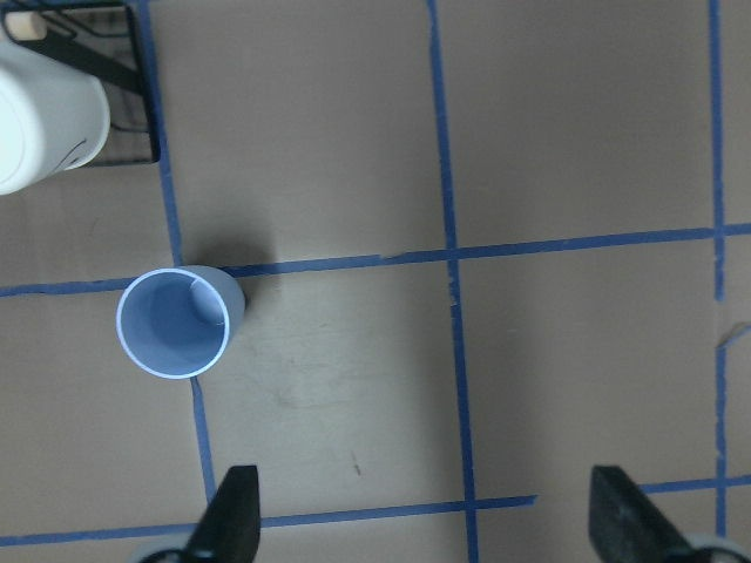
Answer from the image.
How far are the fingers' ends from the cup at <181, 313>? Roughly is fine.
36 cm.
